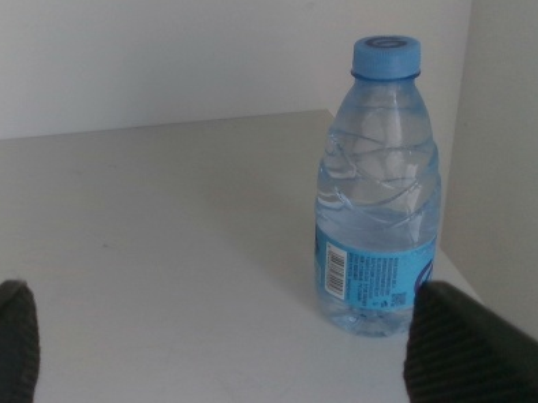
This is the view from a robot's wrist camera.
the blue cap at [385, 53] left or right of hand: Right.
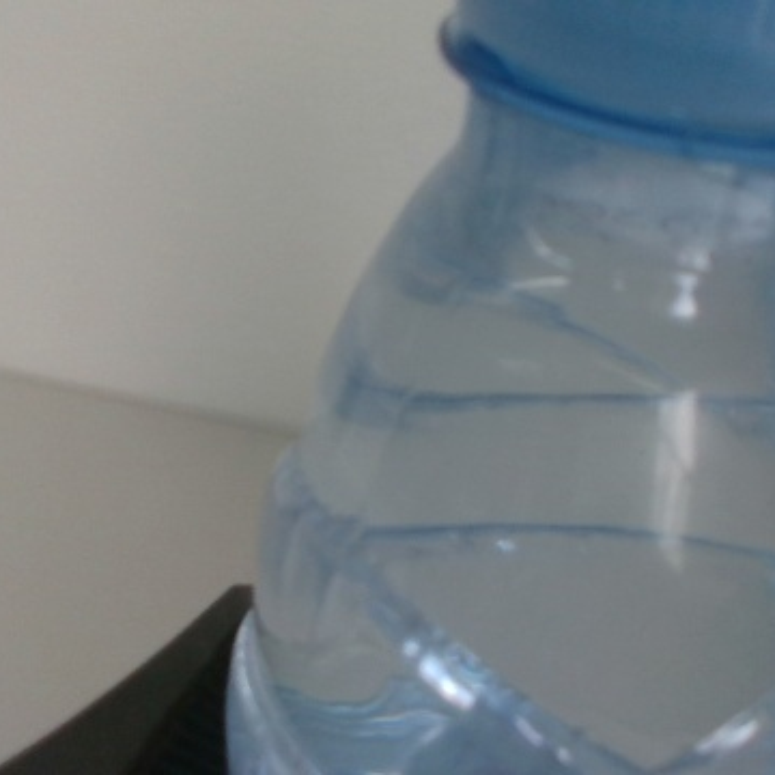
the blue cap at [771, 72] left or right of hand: Right.
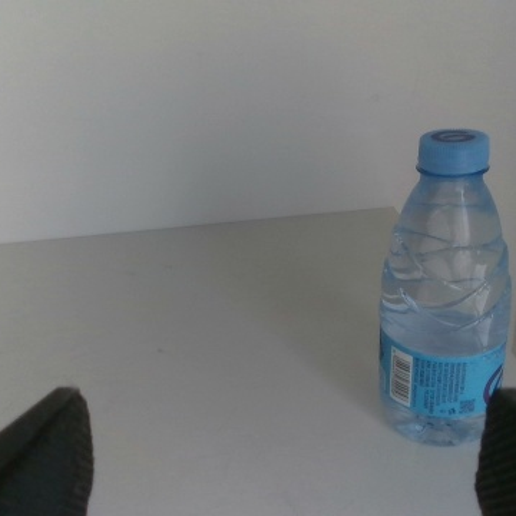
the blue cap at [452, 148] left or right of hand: Right.
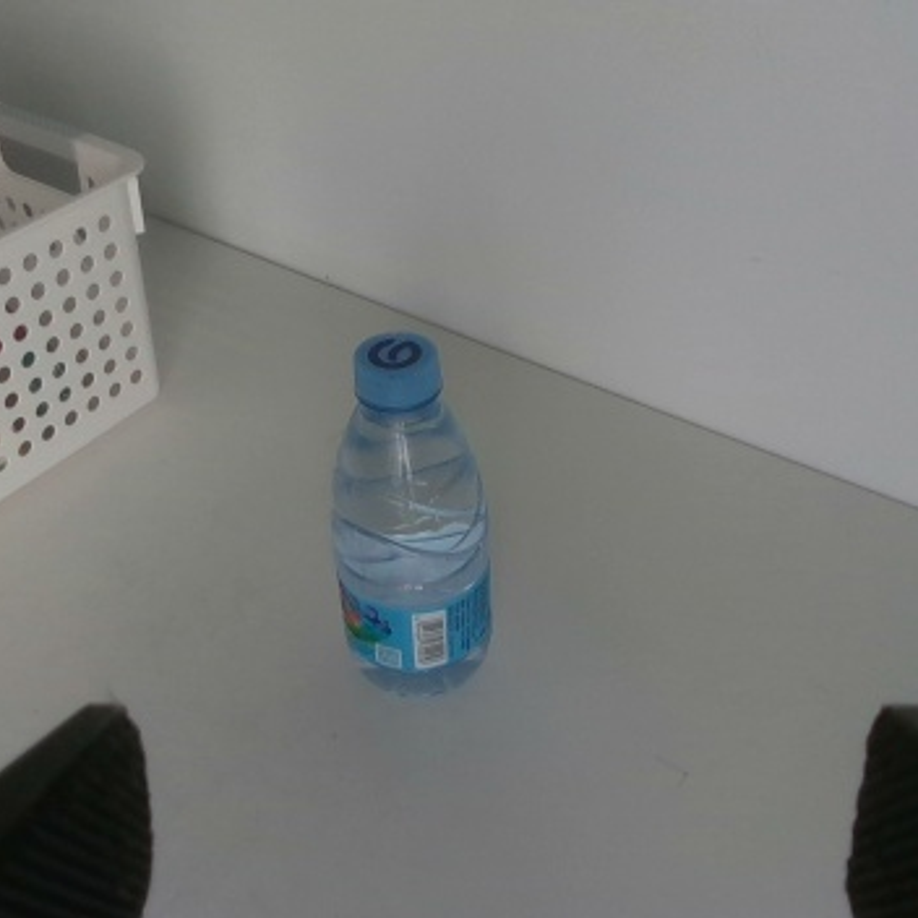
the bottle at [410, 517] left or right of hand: Left.
